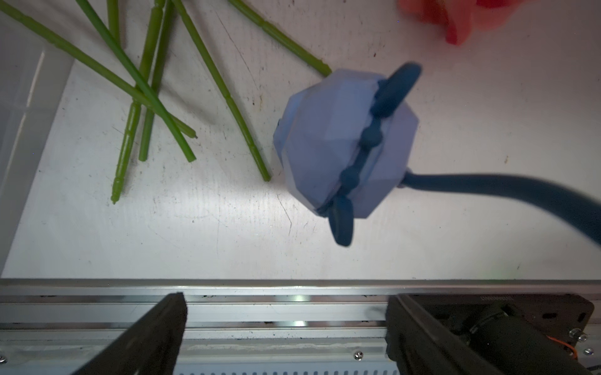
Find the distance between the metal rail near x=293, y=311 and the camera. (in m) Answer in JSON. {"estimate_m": 0.210}
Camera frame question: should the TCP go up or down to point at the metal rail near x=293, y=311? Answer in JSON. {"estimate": "down"}
